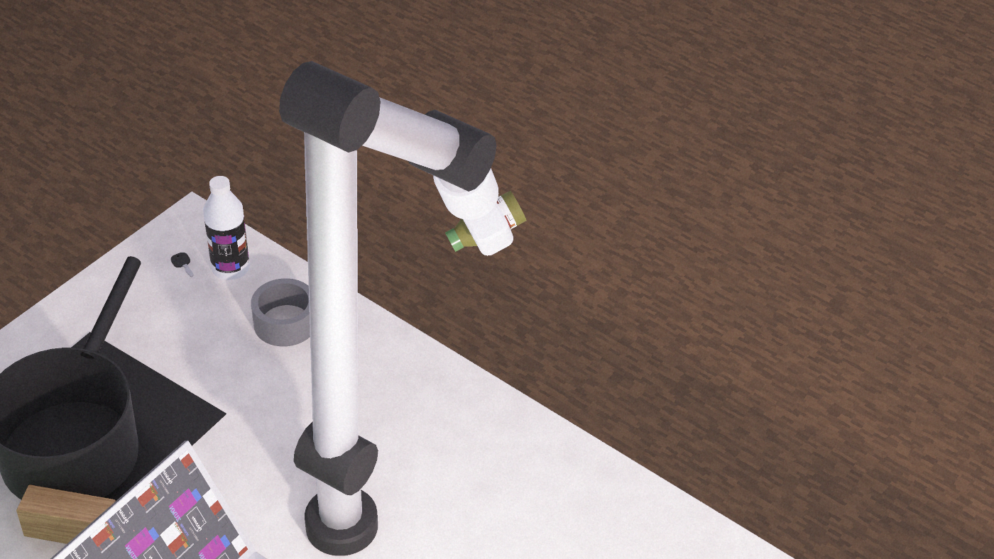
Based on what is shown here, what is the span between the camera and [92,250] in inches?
157.56

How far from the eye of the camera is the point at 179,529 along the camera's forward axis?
2.285m

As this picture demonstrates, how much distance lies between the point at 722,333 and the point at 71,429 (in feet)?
5.669

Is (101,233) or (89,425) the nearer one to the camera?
(89,425)

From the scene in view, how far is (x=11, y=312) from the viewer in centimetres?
386.3

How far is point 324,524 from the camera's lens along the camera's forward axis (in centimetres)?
237.0

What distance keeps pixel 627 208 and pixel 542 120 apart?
0.372 m

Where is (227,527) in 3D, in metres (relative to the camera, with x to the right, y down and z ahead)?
(-0.358, 0.330, 2.336)

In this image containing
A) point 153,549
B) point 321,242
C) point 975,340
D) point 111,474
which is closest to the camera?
point 321,242

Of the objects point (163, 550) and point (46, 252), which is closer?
point (163, 550)

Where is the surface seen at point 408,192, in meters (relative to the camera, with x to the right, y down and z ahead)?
(-0.209, -0.205, 4.153)

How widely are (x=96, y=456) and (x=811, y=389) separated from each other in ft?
5.966

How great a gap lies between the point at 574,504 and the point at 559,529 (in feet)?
0.160

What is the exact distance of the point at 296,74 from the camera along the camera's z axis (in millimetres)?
1901

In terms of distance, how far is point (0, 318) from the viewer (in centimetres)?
385.1

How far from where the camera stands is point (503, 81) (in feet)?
14.599

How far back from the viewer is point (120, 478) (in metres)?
2.447

